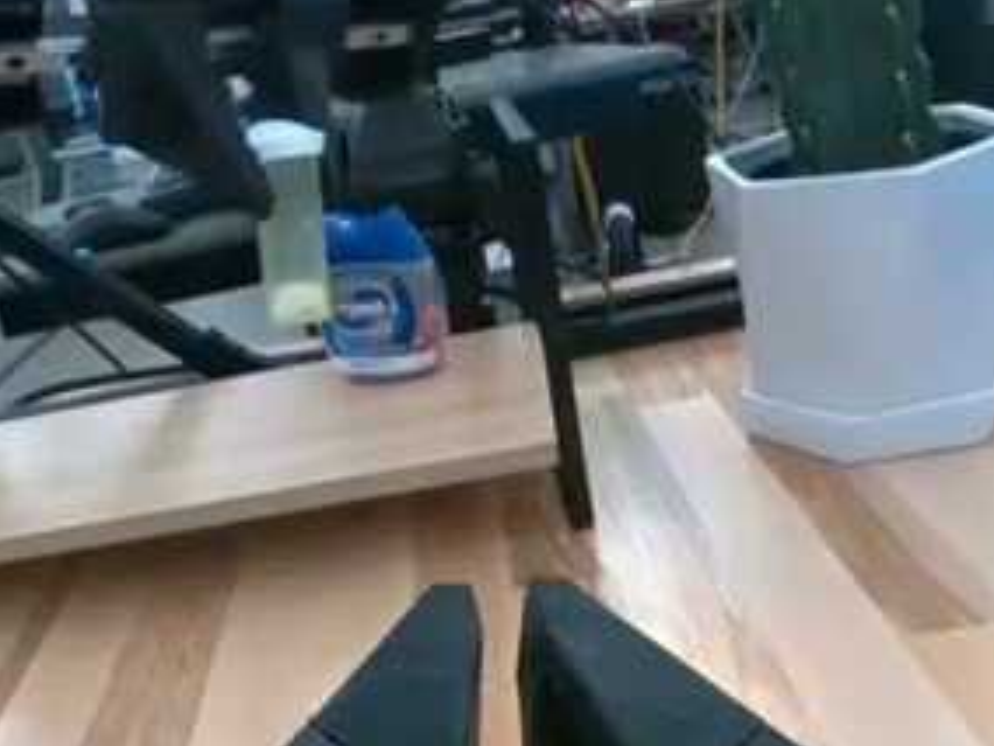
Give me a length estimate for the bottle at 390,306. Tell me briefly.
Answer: Roughly 4.0 inches.
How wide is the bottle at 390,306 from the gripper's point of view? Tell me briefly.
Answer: It measures about 2.6 inches.
